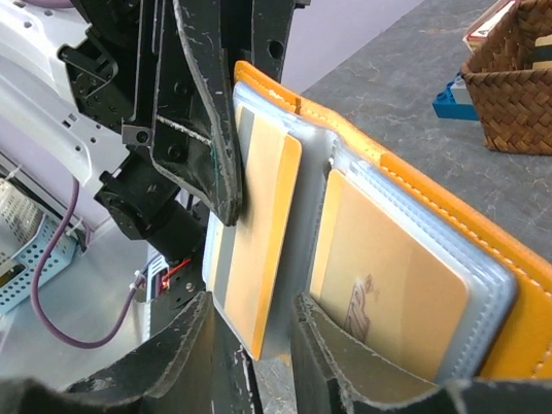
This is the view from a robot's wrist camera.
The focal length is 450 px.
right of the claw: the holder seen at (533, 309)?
yes

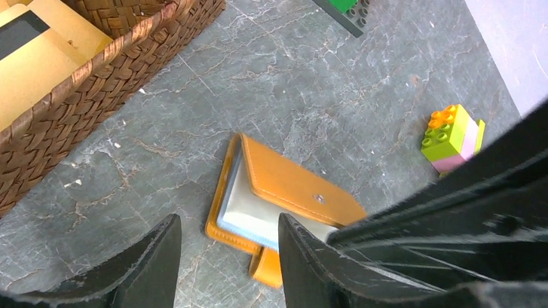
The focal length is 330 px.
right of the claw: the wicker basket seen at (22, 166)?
no

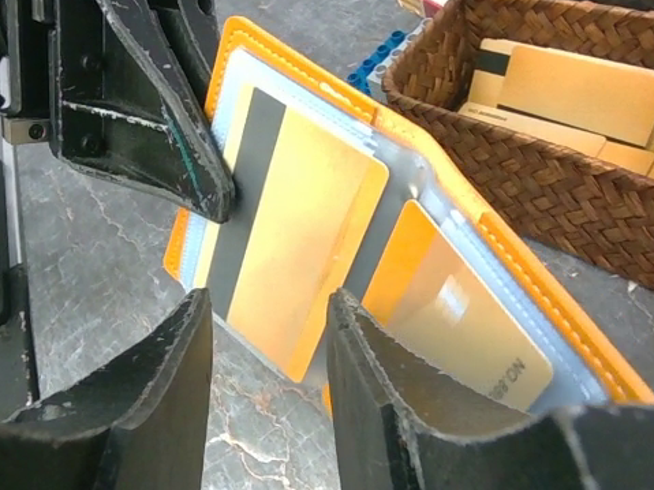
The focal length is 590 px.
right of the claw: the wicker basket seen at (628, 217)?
yes

